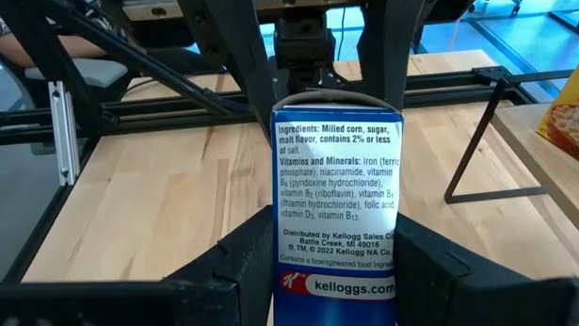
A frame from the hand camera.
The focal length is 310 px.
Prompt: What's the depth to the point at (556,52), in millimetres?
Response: 2342 millimetres

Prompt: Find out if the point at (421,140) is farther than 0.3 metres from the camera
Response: yes

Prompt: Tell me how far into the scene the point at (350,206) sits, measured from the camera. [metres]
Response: 0.087 metres

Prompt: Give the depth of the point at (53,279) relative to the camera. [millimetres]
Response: 360 millimetres

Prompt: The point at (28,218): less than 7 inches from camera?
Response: no

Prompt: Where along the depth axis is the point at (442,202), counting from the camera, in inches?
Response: 15.5 inches

